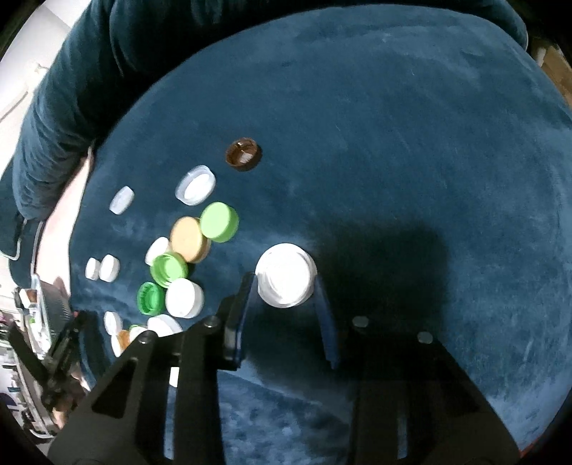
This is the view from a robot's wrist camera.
### Estimate the distance from the camera to the point at (423, 200). I need it in centimeters.
12.4 cm.

### Estimate the distance from the camera to the point at (204, 101). I need it in centimeters.
24.0 cm.

### Estimate the distance from the camera to the point at (468, 243). I need it in centimeters.
10.4 cm.

### Estimate the distance from the camera to the point at (450, 170). I need it in centimeters.
12.1 cm.

